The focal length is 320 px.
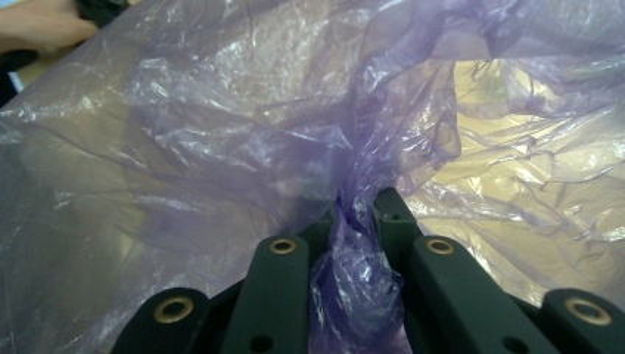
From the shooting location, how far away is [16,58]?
0.417 m
